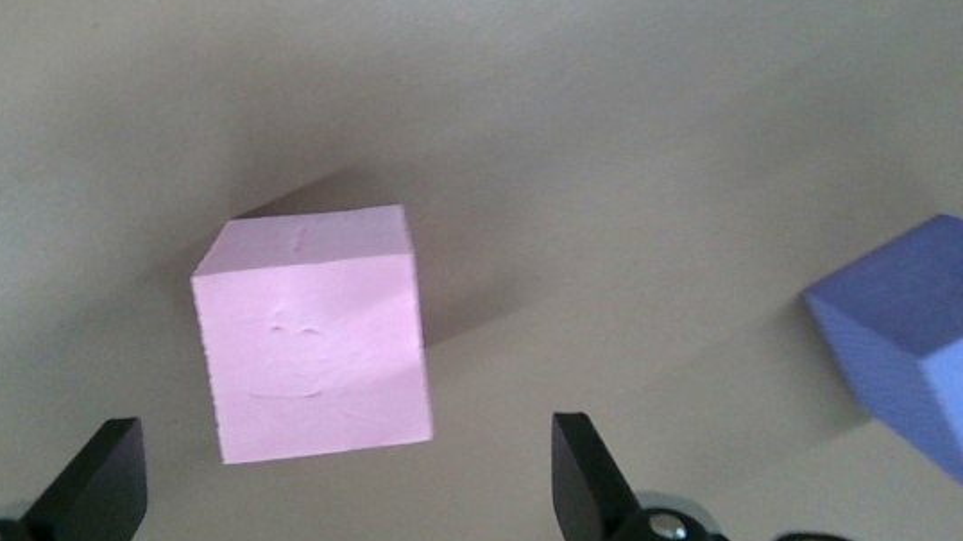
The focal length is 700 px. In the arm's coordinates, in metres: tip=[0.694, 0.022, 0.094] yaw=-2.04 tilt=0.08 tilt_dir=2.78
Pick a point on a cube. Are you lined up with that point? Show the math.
Cube: at (888, 310)
Where the gripper would land: (355, 353)
Offset right in the picture ≈ 0.180 m
Offset up in the picture ≈ -0.003 m
Picture right, in the arm's axes = (cos(yaw), sin(yaw)) = (cos(-2.04), sin(-2.04)) = (-0.452, -0.892)
Picture up, in the arm's axes = (-sin(yaw), cos(yaw)) = (0.892, -0.452)
Move = offset right × picture right + offset up × picture up = 0.180 × (-0.452, -0.892) + (-0.003) × (0.892, -0.452) = (-0.084, -0.159) m
New position = tip + move = (0.694, 0.022) + (-0.084, -0.159) = (0.610, -0.137) m
Distance to move = √((-0.084)² + (-0.159)²) = 0.180 m
Lined up (within 0.02 m)? 0.180 ≥ 0.02, so no
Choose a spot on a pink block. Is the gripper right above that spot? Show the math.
Pink block: at (305, 298)
Where the gripper would land: (355, 353)
Offset right in the picture ≈ -0.014 m
Offset up in the picture ≈ 0.017 m
Picture right, in the arm's axes = (cos(yaw), sin(yaw)) = (cos(-2.04), sin(-2.04)) = (-0.452, -0.892)
Picture up, in the arm's axes = (-sin(yaw), cos(yaw)) = (0.892, -0.452)
Move = offset right × picture right + offset up × picture up = -0.014 × (-0.452, -0.892) + 0.017 × (0.892, -0.452) = (0.021, 0.005) m
New position = tip + move = (0.694, 0.022) + (0.021, 0.005) = (0.715, 0.027) m
Distance to move = √(0.021² + 0.005²) = 0.022 m
Lined up (within 0.02 m)? 0.022 ≥ 0.02, so no
